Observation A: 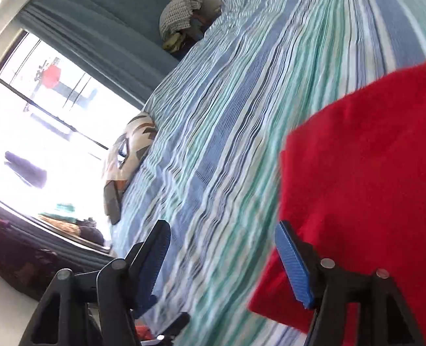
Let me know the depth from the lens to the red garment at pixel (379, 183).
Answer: 12.3 centimetres.
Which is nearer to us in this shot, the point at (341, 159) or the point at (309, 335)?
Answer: The point at (309, 335).
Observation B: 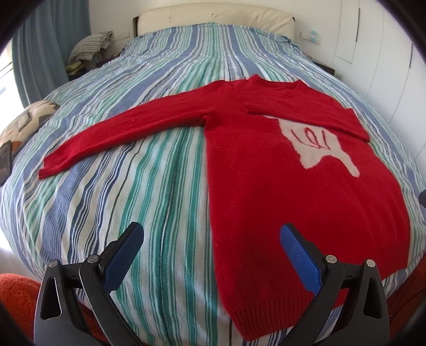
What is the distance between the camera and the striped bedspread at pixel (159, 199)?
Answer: 16.1 centimetres.
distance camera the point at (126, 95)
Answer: 33.6 centimetres.
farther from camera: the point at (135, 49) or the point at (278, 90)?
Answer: The point at (135, 49).
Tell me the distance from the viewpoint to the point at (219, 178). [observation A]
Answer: 30.0 centimetres.
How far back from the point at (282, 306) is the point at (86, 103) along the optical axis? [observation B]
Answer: 24.7 centimetres.
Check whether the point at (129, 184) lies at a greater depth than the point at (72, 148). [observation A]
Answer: No.
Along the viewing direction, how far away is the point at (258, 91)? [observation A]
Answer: 33.0 centimetres.
